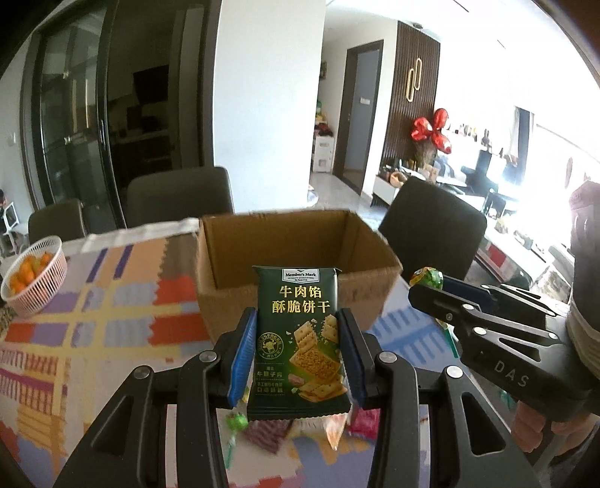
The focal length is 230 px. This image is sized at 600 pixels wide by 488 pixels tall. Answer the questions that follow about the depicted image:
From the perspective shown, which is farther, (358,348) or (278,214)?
(278,214)

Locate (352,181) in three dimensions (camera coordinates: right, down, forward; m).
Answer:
(0.797, -0.951, 3.378)

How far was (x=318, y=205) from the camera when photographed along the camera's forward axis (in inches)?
100.91

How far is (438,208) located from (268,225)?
63.0cm

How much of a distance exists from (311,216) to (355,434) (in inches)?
12.14

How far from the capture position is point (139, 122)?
241.1 cm

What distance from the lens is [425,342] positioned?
0.328 metres

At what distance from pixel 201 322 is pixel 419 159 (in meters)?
2.815

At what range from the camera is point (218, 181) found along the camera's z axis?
0.702 meters

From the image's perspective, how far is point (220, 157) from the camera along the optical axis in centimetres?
121.7

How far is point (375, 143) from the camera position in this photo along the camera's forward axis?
7.926 feet

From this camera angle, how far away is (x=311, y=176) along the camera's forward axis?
3432mm

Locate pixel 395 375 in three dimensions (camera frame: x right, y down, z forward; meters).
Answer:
(0.033, 0.044, 0.065)

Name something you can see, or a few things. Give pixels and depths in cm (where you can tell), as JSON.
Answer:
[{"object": "open cardboard box", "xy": [300, 259], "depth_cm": 39.1}, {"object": "green lollipop", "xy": [236, 423], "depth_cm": 19.6}, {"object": "dark green cracker packet", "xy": [298, 338], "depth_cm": 11.0}, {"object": "colourful patterned cloth", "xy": [94, 319]}]

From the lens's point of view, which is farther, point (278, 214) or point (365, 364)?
point (278, 214)

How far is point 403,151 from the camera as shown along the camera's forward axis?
2.358 metres

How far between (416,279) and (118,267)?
1.864ft

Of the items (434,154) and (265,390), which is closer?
(265,390)
